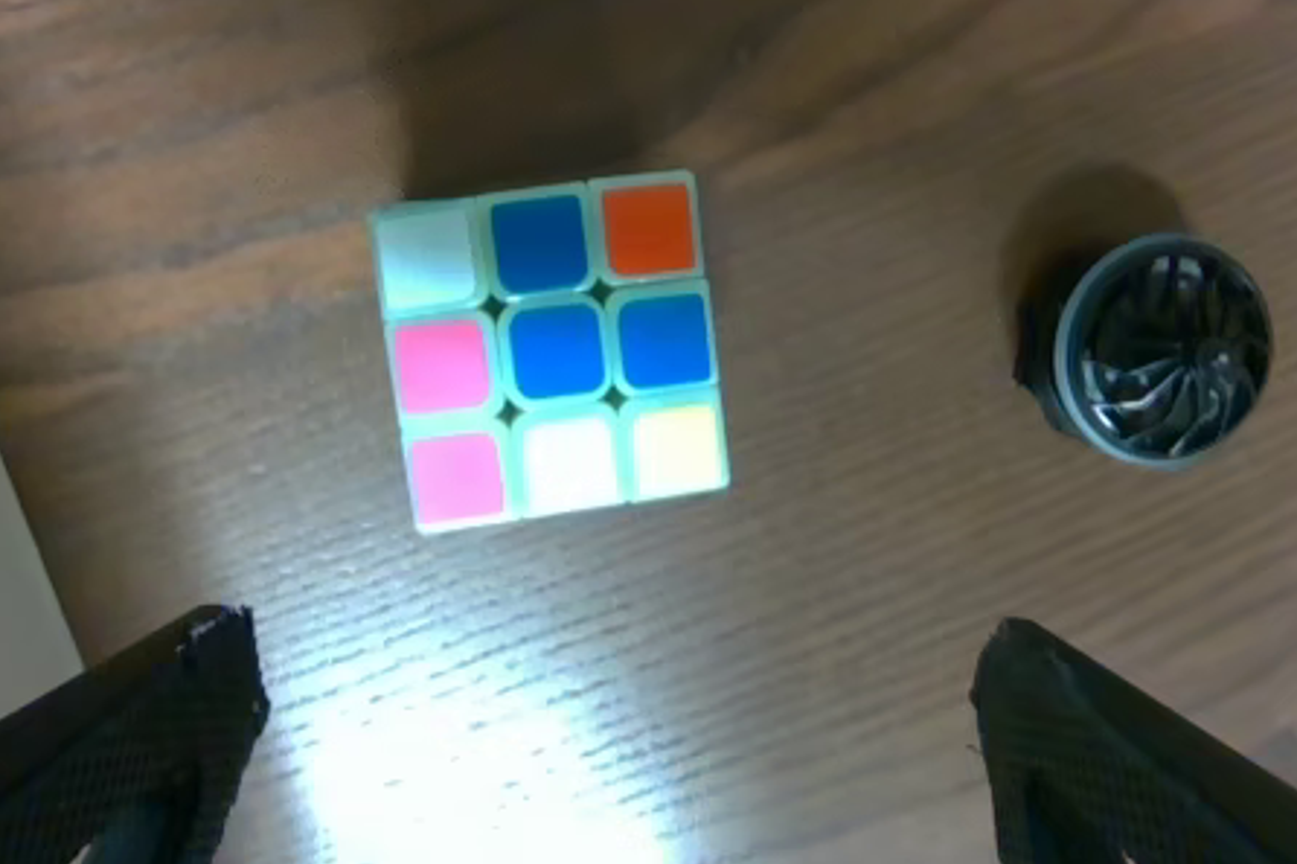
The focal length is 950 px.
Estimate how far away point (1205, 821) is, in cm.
6.4
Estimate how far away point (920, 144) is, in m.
0.223
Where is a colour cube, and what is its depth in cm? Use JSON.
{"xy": [542, 280], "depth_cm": 15.9}
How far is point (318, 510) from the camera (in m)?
0.215
